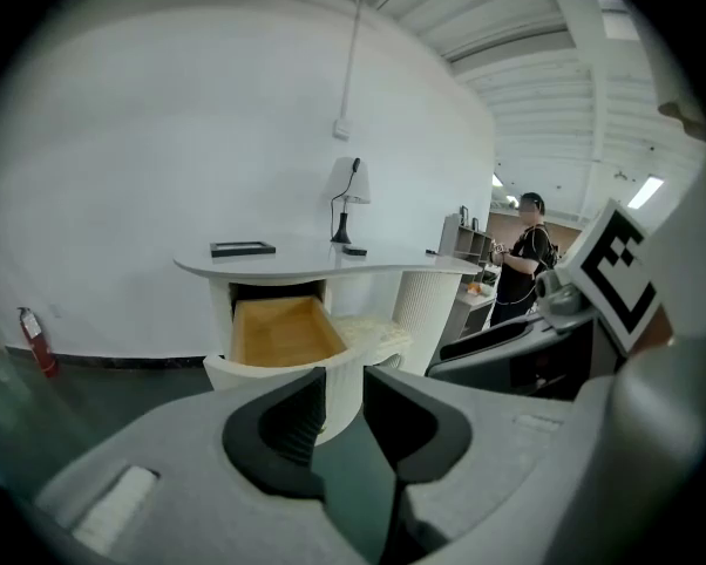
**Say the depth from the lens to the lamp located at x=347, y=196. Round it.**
0.67 m from the camera.

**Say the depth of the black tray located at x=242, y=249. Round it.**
0.38 m from the camera.

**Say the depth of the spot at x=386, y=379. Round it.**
0.09 m from the camera.

